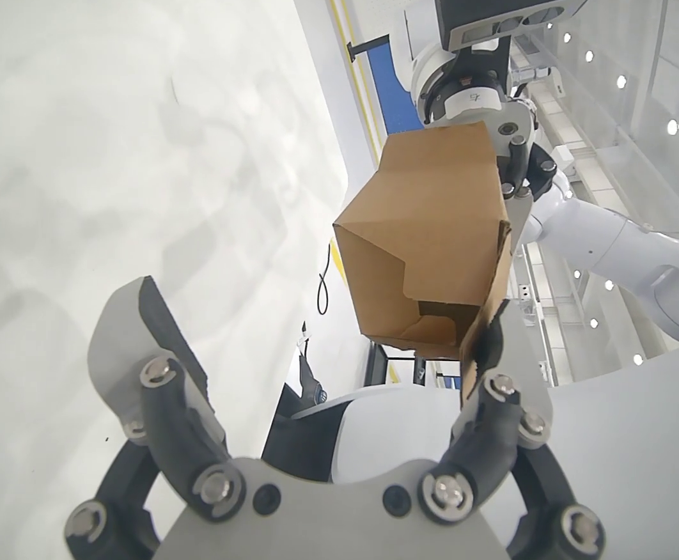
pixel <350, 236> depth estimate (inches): 5.8
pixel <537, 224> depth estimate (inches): 18.4
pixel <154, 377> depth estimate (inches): 2.9
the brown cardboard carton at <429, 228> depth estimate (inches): 5.2
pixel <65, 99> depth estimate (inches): 6.7
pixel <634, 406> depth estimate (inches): 11.9
